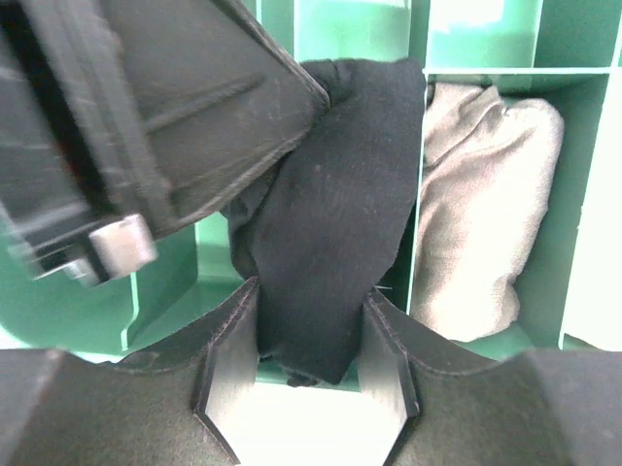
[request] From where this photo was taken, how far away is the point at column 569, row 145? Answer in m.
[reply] 0.15 m.
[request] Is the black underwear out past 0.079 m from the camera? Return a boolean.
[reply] True
